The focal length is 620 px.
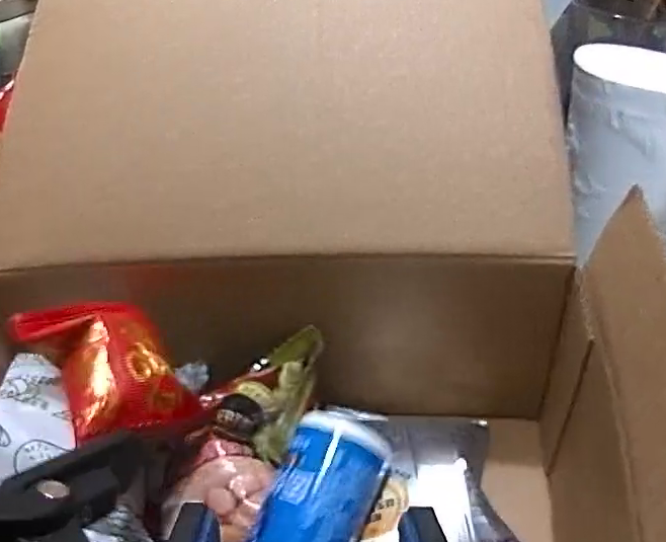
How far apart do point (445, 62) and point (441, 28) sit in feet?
0.05

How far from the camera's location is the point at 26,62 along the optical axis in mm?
251

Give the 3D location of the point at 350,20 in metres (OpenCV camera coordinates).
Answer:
(0.007, -0.096, 0.226)

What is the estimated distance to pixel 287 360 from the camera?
220 mm

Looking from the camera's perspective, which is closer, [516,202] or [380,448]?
[380,448]

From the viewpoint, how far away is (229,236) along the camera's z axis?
8.37 inches

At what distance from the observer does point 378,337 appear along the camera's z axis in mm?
228

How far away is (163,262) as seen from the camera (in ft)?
0.71

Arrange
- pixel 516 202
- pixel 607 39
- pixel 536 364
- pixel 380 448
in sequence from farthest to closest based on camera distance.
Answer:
1. pixel 607 39
2. pixel 536 364
3. pixel 516 202
4. pixel 380 448

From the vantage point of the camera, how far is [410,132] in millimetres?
211

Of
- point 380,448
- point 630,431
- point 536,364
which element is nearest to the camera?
point 630,431

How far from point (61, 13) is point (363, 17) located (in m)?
0.14

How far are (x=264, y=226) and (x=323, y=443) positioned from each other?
82 millimetres

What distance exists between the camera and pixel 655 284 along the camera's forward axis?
14.4 cm

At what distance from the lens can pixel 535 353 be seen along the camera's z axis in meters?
0.22

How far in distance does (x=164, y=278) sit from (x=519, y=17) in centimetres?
16.4

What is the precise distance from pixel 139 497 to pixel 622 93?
25.4 cm

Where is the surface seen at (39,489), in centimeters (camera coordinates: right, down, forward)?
(-6.2, 4.5, 11.6)

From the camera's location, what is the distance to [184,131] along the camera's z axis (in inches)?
8.88

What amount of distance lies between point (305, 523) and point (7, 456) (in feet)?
0.31

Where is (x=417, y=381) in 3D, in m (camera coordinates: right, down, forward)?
(0.033, 0.043, 0.241)

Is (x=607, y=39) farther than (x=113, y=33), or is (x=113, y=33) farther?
(x=607, y=39)

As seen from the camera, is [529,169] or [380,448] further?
[529,169]
